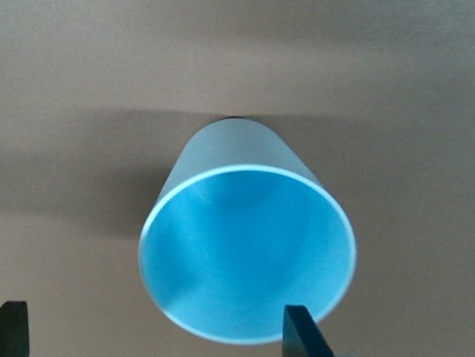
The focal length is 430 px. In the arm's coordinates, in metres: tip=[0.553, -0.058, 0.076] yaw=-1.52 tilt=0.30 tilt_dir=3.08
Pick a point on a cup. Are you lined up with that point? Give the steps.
Cup: pixel (245, 237)
Where the gripper would land: (169, 218)
Offset right in the image ≈ 0.040 m
Offset up in the image ≈ 0.001 m
Image right, in the arm's axes = (cos(yaw), sin(yaw)) = (cos(-1.52), sin(-1.52)) = (0.051, -0.999)
Image up, in the arm's axes = (-sin(yaw), cos(yaw)) = (0.999, 0.051)
Move = offset right × image right + offset up × image up = 0.040 × (0.051, -0.999) + 0.001 × (0.999, 0.051) = (0.003, -0.040) m
Target = tip + move = (0.553, -0.058) + (0.003, -0.040) = (0.556, -0.098) m
Distance to move = √(0.003² + (-0.040)²) = 0.040 m
Lined up (within 0.02 m)? 0.040 ≥ 0.02, so no
